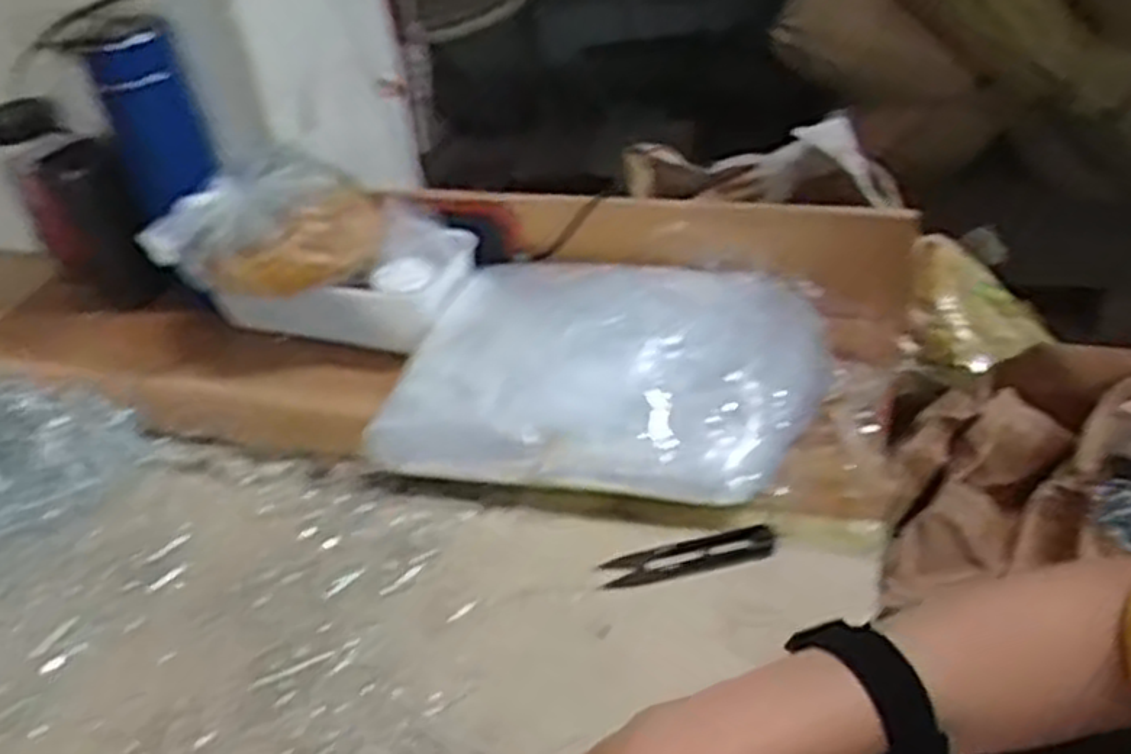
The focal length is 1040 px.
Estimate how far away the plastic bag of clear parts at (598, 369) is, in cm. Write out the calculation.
Edge pixels: (409, 358), (823, 399)
True size across the line of sight ≈ 27.8 cm
Size in pixels = √((823 - 409)² + (399 - 358)²) = 416 px
Distance from the camera = focal length · true size / size in pixels = 1040 · 27.8 / 416 = 69.5 cm
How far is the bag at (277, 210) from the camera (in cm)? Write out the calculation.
Edge pixels: (138, 242), (382, 196)
True size across the line of sight ≈ 17.7 cm
Size in pixels = √((382 - 138)² + (242 - 196)²) = 248 px
Distance from the camera = focal length · true size / size in pixels = 1040 · 17.7 / 248 = 74.2 cm
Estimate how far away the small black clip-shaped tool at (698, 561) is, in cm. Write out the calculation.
Edge pixels: (599, 570), (774, 529)
True size across the line of sight ≈ 10.2 cm
Size in pixels = √((774 - 599)² + (570 - 529)²) = 180 px
Distance from the camera = focal length · true size / size in pixels = 1040 · 10.2 / 180 = 58.9 cm
